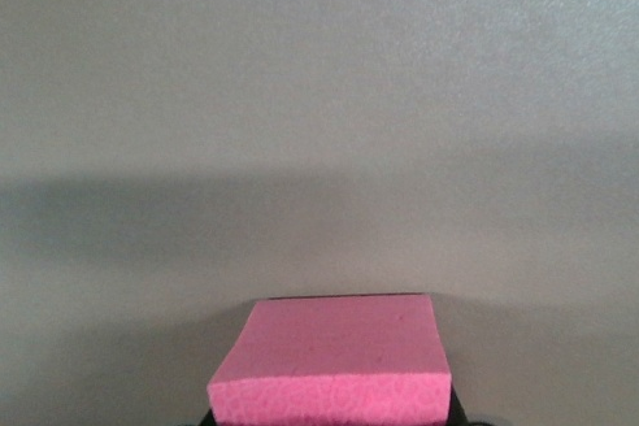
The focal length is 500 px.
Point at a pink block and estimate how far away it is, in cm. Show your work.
Pixel: (330, 390)
Endpoints: (211, 402), (448, 402)
Apparent size = 448 − 211 = 237 px
Real size ≈ 5.5 cm
Distance = focal length × real size / apparent size = 500 × 5.5 / 237 = 11.6 cm
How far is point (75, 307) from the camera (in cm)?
17.7
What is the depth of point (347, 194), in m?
0.168
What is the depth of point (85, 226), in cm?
17.1
